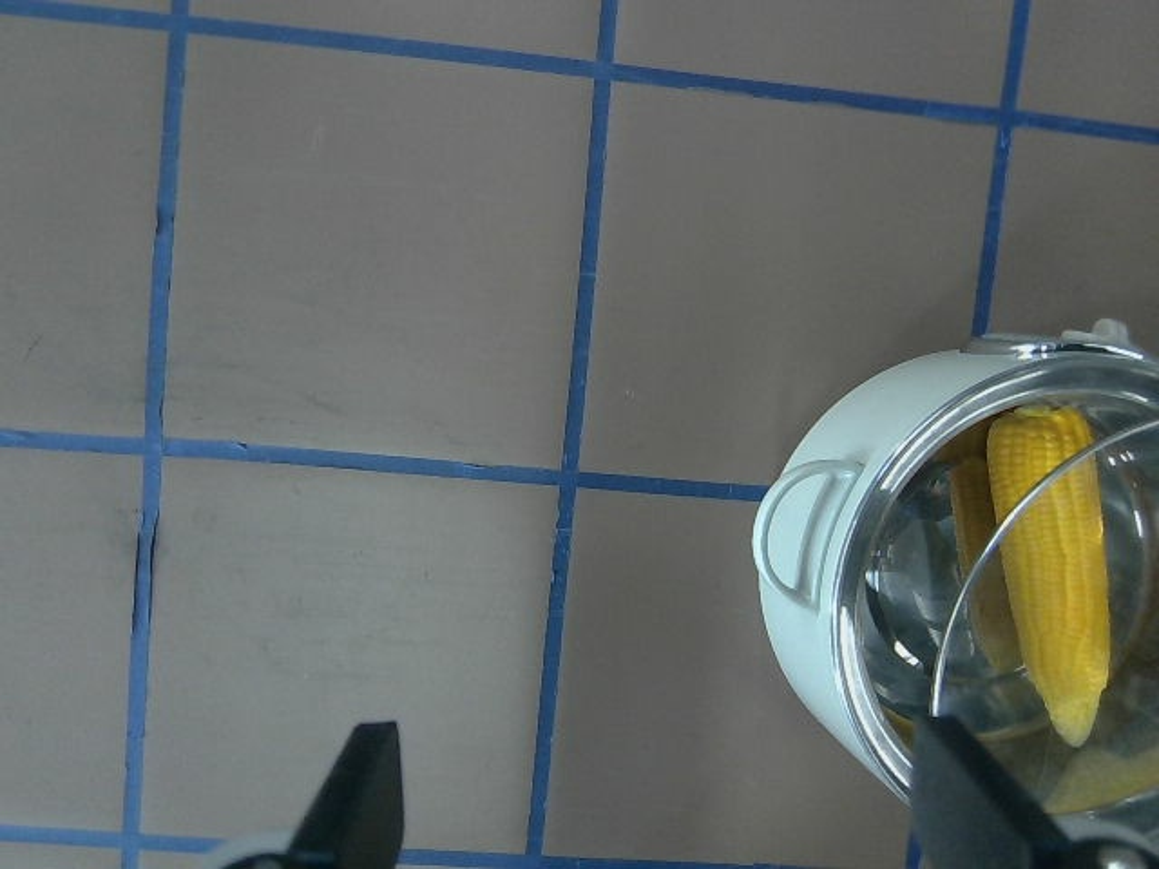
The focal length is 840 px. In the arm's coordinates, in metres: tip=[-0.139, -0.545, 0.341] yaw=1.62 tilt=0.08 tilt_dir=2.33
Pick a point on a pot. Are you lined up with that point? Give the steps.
Pot: pixel (837, 607)
Going straight down, the gripper lands at: (572, 502)
Gap right in the picture ≈ 0.113 m
Gap up in the picture ≈ -0.032 m
Picture right, in the arm's axes = (cos(yaw), sin(yaw)) = (cos(1.62), sin(1.62)) = (-0.049, 0.999)
Picture up, in the arm's axes = (-sin(yaw), cos(yaw)) = (-0.999, -0.049)
Move = gap right × picture right + gap up × picture up = 0.113 × (-0.049, 0.999) + (-0.032) × (-0.999, -0.049) = (0.026, 0.114) m
Target = tip + move = (-0.139, -0.545) + (0.026, 0.114) = (-0.113, -0.431) m
Length of the move = √(0.026² + 0.114²) = 0.117 m
Lined up (within 0.02 m)? 0.117 ≥ 0.02, so no
